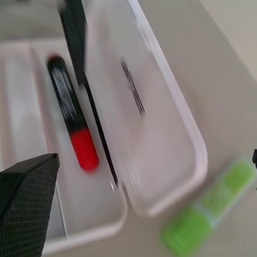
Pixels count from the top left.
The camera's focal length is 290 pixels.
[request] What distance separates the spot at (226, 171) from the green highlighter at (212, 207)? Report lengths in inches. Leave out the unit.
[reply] 1.5
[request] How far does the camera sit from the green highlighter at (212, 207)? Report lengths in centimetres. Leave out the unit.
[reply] 22.5
